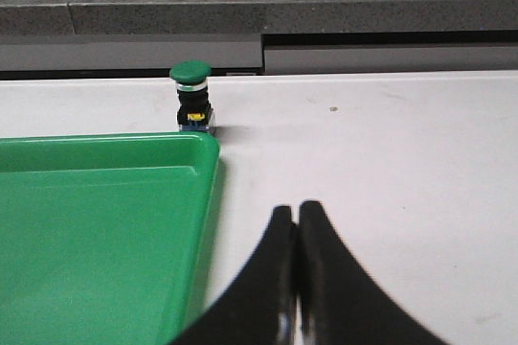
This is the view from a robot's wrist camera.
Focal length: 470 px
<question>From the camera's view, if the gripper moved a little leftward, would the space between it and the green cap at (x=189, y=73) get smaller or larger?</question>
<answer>smaller</answer>
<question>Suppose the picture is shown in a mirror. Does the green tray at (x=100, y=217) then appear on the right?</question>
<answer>yes</answer>
